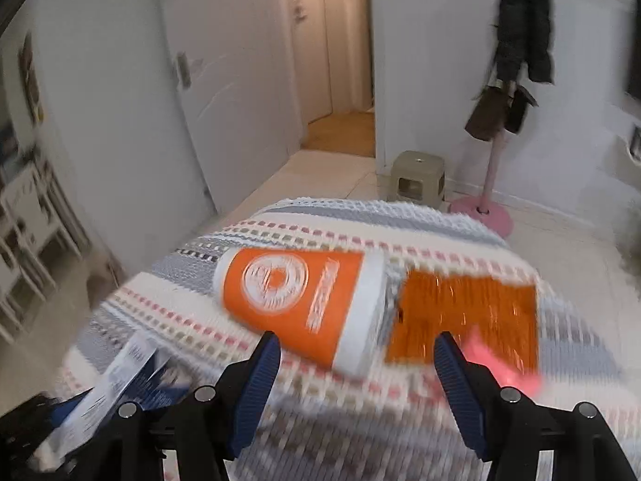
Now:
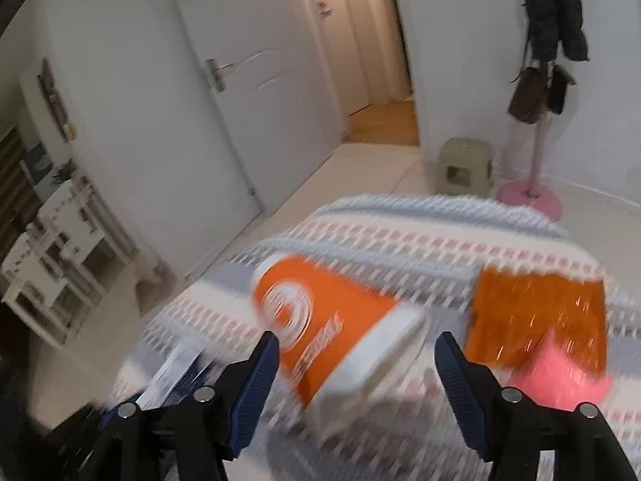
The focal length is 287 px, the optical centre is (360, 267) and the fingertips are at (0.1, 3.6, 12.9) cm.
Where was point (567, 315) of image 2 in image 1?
[497, 317]
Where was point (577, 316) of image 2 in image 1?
[507, 318]
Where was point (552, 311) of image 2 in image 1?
[481, 313]
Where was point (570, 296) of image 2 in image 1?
[500, 298]
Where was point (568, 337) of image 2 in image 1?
[497, 338]
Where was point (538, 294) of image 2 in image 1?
[467, 295]
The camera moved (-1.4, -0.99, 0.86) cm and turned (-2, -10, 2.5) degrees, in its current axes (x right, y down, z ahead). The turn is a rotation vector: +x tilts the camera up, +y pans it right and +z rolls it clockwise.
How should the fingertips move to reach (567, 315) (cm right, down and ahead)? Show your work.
Match in image 1: (497, 317)
Lens distortion: too large to triangulate
Estimated depth ≈ 16.0 cm
Right of the camera ≈ 14.5 cm
Down from the camera ≈ 3.3 cm
Offset = (right, down, depth) − fingertips = (14.5, 3.3, 16.0) − (0.1, 3.6, 12.9) = (14.4, -0.3, 3.1) cm
Between the fingers? no
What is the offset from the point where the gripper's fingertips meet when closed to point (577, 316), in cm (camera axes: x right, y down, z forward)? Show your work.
Match in image 1: (507, 318)
Lens distortion: too large to triangulate
Estimated depth ≈ 15.7 cm
Right of the camera ≈ 15.3 cm
Down from the camera ≈ 3.4 cm
Offset = (right, down, depth) − fingertips = (15.3, 3.4, 15.7) − (0.1, 3.6, 12.9) = (15.2, -0.2, 2.8) cm
Between the fingers? no
